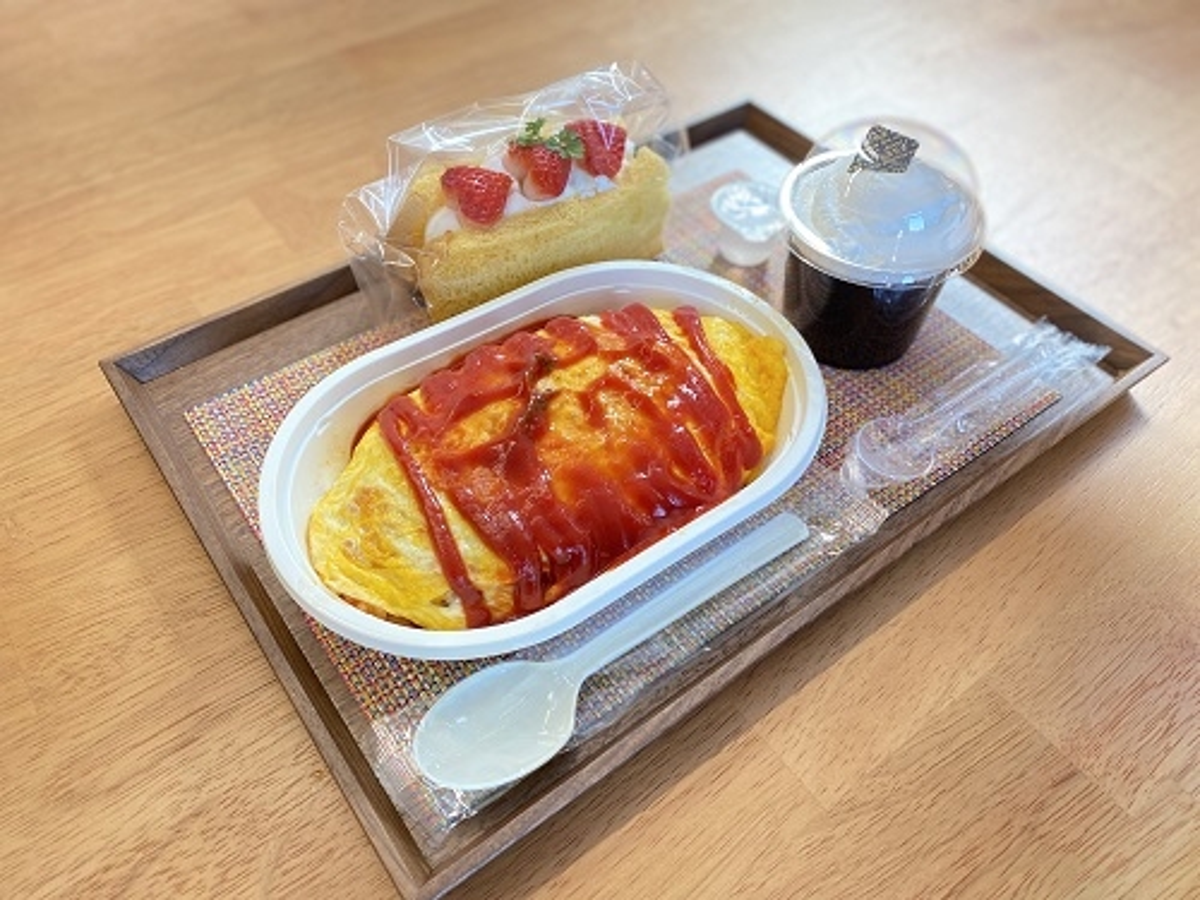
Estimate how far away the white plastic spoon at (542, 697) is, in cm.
30.7
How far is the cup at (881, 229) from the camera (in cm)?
38.8
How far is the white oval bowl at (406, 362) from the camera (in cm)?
34.0
